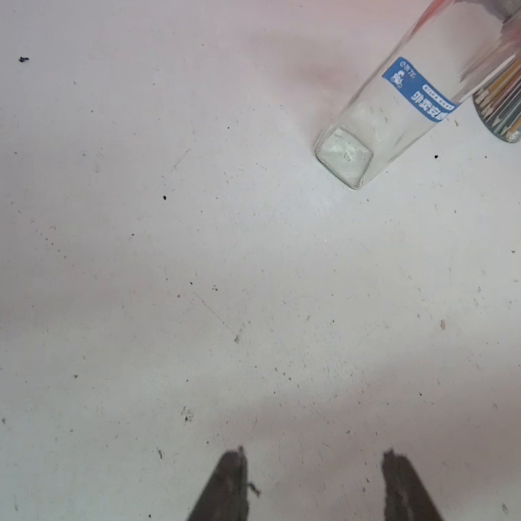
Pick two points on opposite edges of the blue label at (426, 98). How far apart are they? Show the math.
True size ≈ 4.9 cm
Edge pixels: (391, 66), (447, 116)
Size in the image = √((447 − 391)² + (116 − 66)²) = 75 px
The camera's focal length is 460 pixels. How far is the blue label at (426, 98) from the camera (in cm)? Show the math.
Depth = focal length × true size / size in the image = 460 × 4.9 / 75 = 30.1 cm
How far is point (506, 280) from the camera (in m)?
0.450
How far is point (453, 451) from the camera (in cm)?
34.6
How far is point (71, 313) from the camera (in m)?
0.259
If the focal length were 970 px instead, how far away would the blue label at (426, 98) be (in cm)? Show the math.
Depth = focal length × true size / size in the image = 970 × 4.9 / 75 = 63.4 cm
